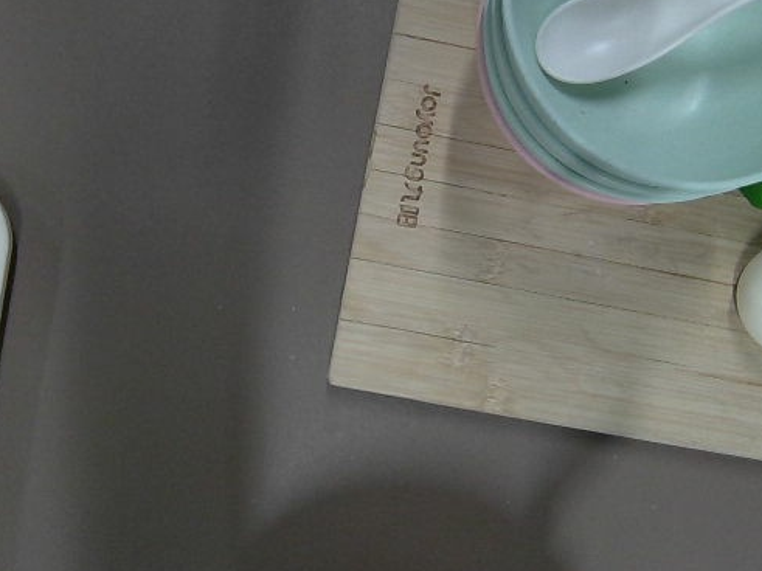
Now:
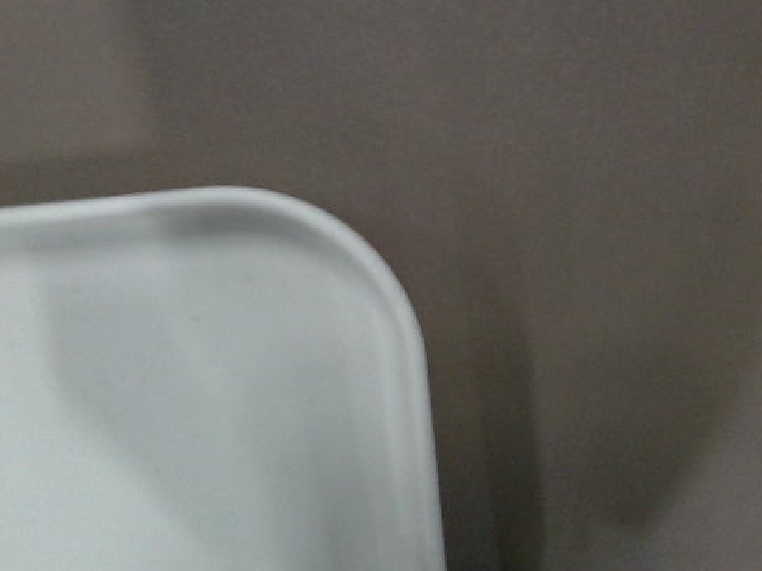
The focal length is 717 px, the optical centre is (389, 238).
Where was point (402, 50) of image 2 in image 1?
[42, 143]
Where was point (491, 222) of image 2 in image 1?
[59, 213]
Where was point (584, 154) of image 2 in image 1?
[98, 197]
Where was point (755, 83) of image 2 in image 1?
[162, 188]
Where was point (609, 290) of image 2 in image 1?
[97, 251]
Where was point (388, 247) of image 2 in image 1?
[17, 213]
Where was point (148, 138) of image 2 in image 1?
out of view
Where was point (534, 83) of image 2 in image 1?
[86, 167]
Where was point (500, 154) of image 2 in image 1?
[68, 189]
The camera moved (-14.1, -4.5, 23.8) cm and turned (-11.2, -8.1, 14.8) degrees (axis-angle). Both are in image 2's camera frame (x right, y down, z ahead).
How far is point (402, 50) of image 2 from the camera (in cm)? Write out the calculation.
In image 1: (42, 143)
Lens distortion: small
Corrected for the turn = (42, 143) rotated by (11.2, 8.1, -14.8) degrees = (120, 85)
Parallax in x = 120 - 402 = -282 px
Pixels from centre = 120 - 389 = -269 px
Depth = (focal length · move right - pixels from centre · move ahead) / parallax = (717 · (-14.1) - (-269) · 23.8) / (-282) = (-10109.7 - (-6402.2)) / (-282) = -3707.5 / (-282) = 13.1 cm
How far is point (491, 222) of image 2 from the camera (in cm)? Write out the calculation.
In image 1: (59, 213)
Lens distortion: small
Corrected for the turn = (59, 213) rotated by (11.2, 8.1, -14.8) degrees = (157, 147)
Parallax in x = 157 - 491 = -334 px
Pixels from centre = 157 - 389 = -232 px
Depth = (focal length · move right - pixels from centre · move ahead) / parallax = (717 · (-14.1) - (-232) · 23.8) / (-334) = (-10109.7 - (-5521.6)) / (-334) = -4588.1 / (-334) = 13.7 cm
